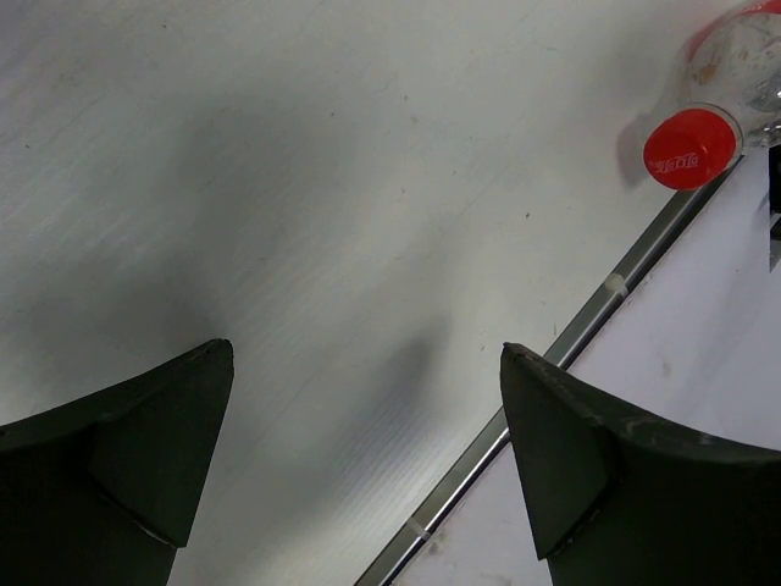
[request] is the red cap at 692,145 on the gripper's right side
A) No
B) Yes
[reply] B
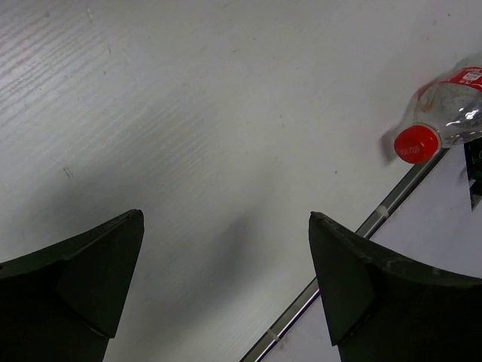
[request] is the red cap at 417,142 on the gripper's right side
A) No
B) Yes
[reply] B
